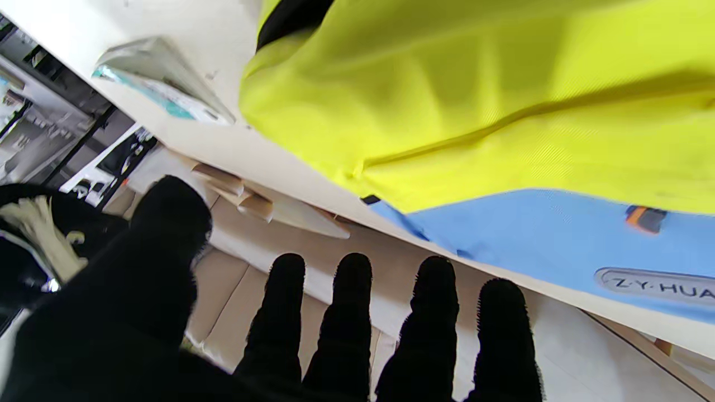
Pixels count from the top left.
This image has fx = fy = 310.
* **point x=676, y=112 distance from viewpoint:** 11.0 centimeters.
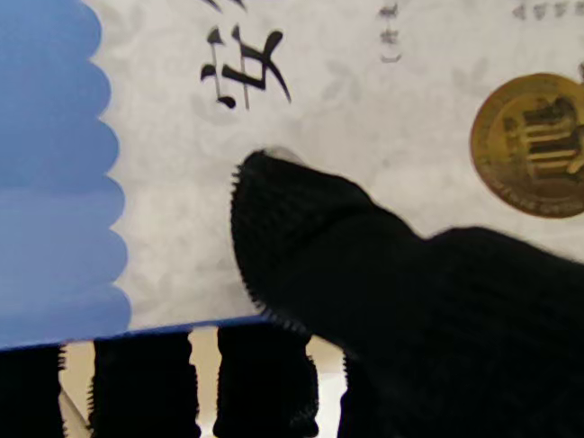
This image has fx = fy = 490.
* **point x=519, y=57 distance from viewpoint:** 9.6 centimeters.
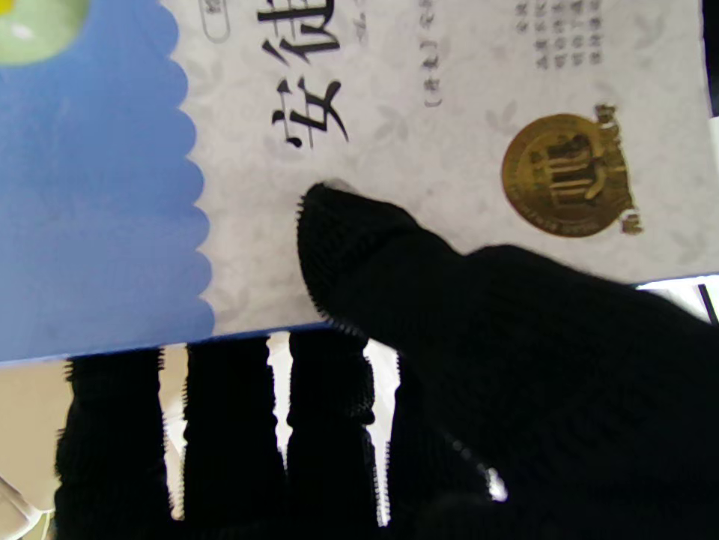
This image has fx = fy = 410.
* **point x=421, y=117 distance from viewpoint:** 9.1 centimeters.
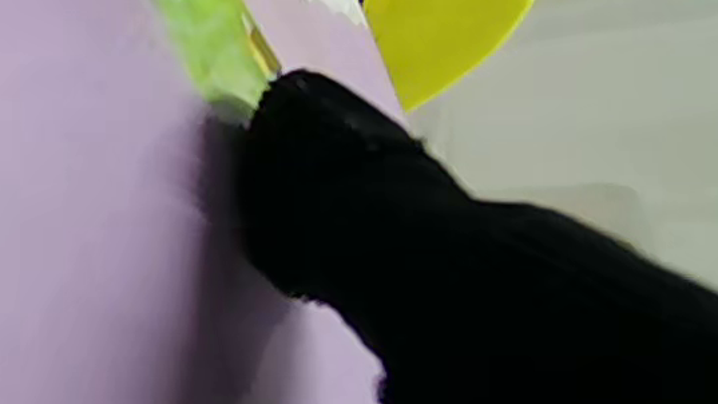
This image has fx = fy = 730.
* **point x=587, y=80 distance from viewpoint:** 65.6 centimeters.
